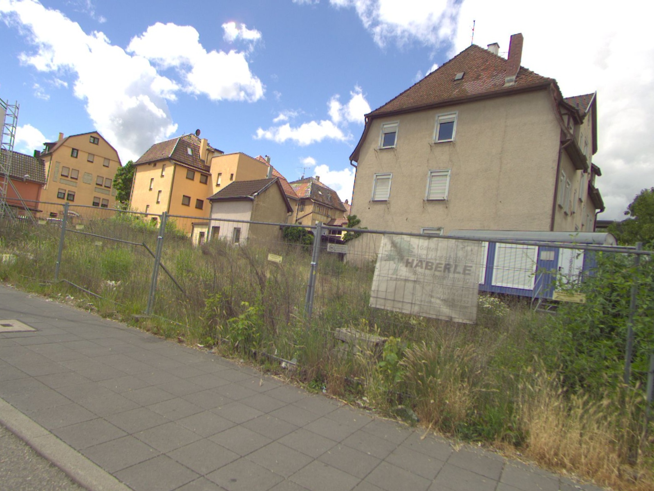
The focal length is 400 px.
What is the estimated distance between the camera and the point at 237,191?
2677 cm

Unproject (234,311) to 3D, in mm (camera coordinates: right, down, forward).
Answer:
(-1615, 1095, 6887)

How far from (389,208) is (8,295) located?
59.9ft

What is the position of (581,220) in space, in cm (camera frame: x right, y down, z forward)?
(1438, -132, 2369)

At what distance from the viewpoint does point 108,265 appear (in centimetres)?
1001

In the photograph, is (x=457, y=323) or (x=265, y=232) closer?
(x=457, y=323)

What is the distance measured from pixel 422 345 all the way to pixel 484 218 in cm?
1405

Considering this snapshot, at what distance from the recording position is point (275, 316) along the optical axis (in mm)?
6631

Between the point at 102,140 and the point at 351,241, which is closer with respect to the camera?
the point at 351,241

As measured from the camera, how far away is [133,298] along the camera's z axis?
7466 millimetres

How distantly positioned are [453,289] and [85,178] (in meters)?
67.2

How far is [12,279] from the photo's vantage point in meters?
9.03

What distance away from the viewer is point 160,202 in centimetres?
4754

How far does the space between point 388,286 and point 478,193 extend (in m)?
16.8

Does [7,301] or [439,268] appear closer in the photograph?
[439,268]

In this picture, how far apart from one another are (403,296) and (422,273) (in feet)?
1.05

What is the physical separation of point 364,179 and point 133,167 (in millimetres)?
44283

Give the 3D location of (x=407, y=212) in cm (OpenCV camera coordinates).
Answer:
(432, -174, 2219)

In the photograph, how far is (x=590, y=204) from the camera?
26033 millimetres

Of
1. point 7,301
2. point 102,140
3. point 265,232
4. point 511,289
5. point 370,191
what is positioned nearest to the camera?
point 7,301

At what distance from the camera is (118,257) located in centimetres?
1030

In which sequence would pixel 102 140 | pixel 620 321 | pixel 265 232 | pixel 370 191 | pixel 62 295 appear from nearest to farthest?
pixel 620 321 < pixel 62 295 < pixel 370 191 < pixel 265 232 < pixel 102 140

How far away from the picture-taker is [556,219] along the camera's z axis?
1848 cm
